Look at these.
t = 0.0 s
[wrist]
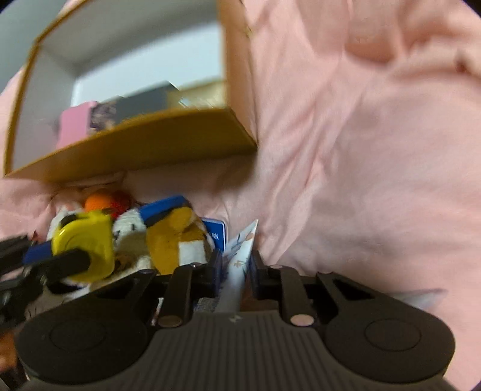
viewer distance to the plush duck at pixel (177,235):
0.165 m
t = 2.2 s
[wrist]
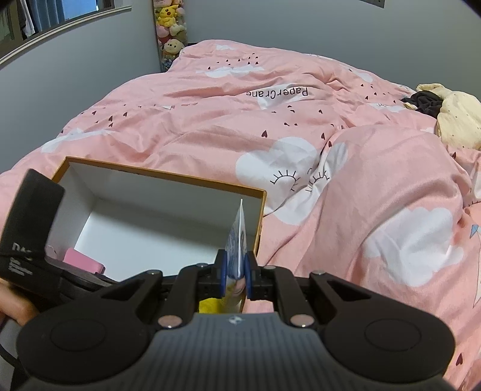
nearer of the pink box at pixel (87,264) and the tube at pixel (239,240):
the tube
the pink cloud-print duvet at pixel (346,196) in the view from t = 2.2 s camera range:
0.264 m
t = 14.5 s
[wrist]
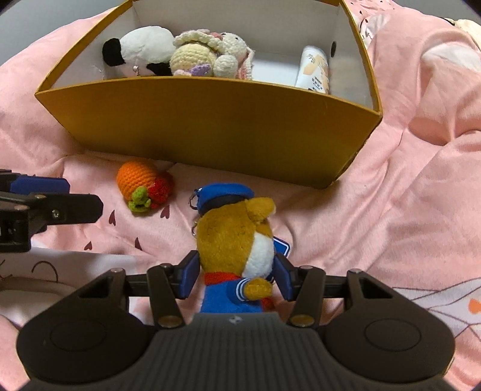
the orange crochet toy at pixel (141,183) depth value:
0.188 m
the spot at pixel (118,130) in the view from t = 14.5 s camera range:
0.184 m
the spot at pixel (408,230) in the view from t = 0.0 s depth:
0.069 m
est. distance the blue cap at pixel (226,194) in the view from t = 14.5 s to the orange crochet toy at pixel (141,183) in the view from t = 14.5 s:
0.089 m
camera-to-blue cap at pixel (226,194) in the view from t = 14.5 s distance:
0.147 m
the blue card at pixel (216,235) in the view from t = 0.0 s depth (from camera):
0.200 m
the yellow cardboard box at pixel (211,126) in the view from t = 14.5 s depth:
0.156 m
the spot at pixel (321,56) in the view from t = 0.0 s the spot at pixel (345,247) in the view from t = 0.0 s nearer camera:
the spot at pixel (345,247) in the view from t = 0.0 s
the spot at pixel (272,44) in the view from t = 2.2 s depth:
1.439 m
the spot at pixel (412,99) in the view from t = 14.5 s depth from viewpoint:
0.186 m
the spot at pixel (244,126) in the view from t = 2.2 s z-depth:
0.382 m
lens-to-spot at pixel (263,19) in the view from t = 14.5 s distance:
0.228 m
